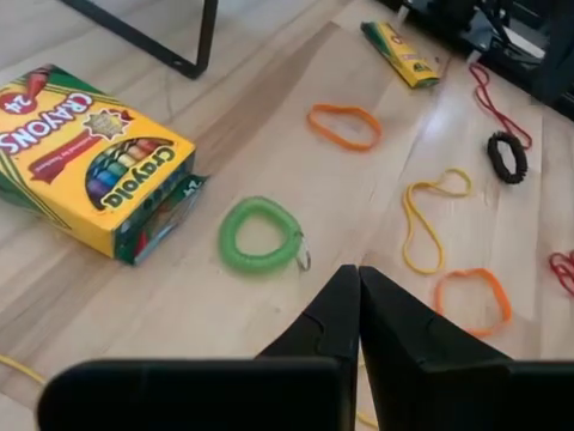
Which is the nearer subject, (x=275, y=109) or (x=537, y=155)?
(x=275, y=109)

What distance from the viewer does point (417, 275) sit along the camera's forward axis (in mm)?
256

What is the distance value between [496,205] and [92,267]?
31.0 cm

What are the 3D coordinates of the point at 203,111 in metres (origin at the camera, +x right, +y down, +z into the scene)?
(-0.059, -0.075, 0.287)

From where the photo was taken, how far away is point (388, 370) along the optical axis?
71 mm

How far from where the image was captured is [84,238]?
0.657 feet

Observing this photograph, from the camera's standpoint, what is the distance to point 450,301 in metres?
0.251

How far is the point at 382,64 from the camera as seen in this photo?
40.5 centimetres

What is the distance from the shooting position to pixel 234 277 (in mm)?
219

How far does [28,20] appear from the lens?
0.944ft

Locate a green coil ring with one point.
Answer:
(260,234)

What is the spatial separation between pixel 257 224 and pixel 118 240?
0.261 ft

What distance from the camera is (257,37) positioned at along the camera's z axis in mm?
362

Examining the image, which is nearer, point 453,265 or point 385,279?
point 385,279

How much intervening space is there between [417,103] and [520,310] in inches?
8.67

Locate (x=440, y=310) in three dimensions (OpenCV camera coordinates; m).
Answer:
(0.101, 0.062, 0.244)

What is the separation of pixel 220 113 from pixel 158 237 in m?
0.116

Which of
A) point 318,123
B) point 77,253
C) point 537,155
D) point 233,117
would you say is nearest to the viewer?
point 77,253
